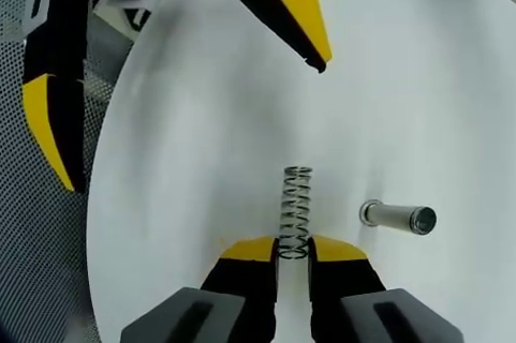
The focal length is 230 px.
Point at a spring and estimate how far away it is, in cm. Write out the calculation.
Pixel: (297, 206)
Opposite edges: (280, 212), (309, 213)
Size in pixels = sqrt((309 - 280)^2 + (213 - 212)^2) = 29 px
Real size ≈ 1.6 cm
Distance = focal length * real size / size in pixels = 230 * 1.6 / 29 = 12.7 cm
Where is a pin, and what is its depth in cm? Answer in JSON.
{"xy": [397, 218], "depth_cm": 8.4}
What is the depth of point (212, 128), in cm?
13.8
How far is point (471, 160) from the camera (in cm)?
13.4
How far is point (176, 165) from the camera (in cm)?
13.2
